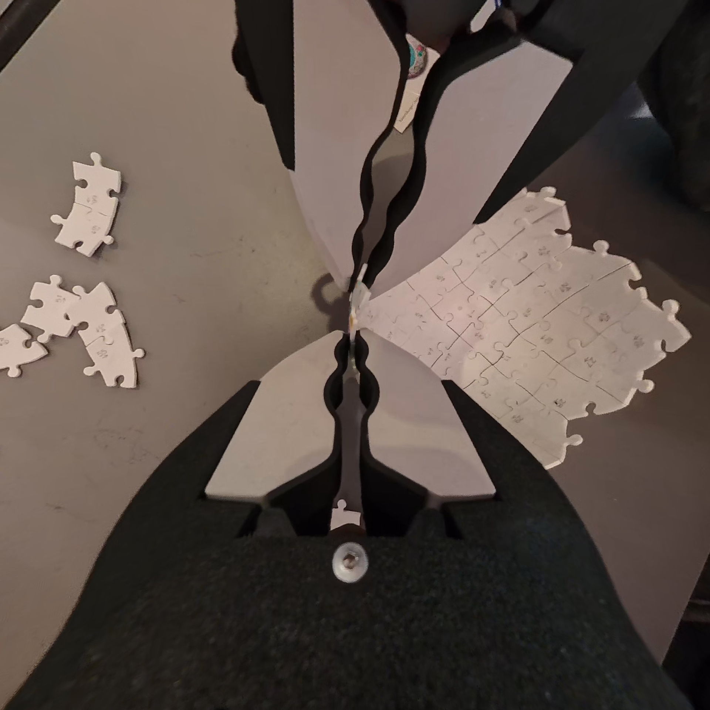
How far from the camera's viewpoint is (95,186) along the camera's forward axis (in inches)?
7.52

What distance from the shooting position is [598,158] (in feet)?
0.735

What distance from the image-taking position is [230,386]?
192mm

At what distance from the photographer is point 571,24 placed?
61 millimetres

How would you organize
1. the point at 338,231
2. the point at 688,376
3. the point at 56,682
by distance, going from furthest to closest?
the point at 688,376 > the point at 338,231 > the point at 56,682

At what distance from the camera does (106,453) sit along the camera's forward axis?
18.4 cm

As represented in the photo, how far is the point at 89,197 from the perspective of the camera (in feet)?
0.626

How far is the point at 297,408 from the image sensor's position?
0.277 ft

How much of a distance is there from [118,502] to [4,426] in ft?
0.268

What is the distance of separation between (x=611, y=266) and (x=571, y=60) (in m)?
0.101

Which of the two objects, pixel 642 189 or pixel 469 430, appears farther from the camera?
pixel 642 189

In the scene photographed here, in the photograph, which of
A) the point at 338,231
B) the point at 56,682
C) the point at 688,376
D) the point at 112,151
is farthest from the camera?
the point at 688,376

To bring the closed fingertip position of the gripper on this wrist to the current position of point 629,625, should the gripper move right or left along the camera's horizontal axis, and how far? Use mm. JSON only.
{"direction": "right", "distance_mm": 43}

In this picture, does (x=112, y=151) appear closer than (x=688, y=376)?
Yes

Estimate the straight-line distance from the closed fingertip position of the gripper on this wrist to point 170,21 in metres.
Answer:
0.262

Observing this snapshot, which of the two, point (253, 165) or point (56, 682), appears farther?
point (253, 165)

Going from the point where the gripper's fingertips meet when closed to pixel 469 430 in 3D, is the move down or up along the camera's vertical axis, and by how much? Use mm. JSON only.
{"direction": "down", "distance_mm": 29}

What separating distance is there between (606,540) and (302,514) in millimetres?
245

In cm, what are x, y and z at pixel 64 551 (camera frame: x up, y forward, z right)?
(-11.7, 17.8, -17.3)

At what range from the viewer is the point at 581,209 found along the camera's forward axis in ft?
0.722

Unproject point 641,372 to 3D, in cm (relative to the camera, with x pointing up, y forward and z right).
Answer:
(-0.7, 12.9, 12.4)

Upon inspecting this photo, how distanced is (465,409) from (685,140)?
0.805ft

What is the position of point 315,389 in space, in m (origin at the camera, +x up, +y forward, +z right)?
(-0.011, 0.091, -0.012)

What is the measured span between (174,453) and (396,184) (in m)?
0.213

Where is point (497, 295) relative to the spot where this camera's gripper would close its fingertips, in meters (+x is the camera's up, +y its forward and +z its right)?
(0.026, 0.033, 0.086)

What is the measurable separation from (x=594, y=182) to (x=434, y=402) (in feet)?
0.823

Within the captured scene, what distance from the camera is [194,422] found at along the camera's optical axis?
18.9cm
